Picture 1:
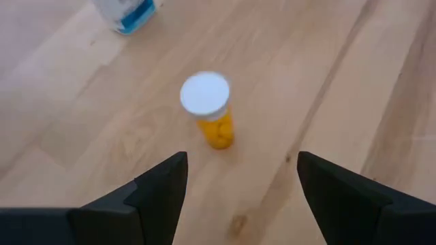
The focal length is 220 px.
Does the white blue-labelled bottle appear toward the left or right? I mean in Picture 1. left
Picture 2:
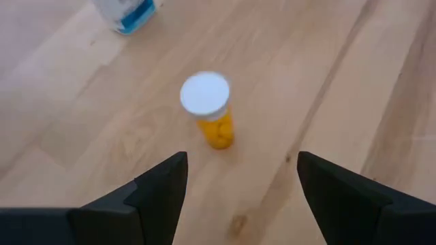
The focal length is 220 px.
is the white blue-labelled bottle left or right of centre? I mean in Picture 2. left
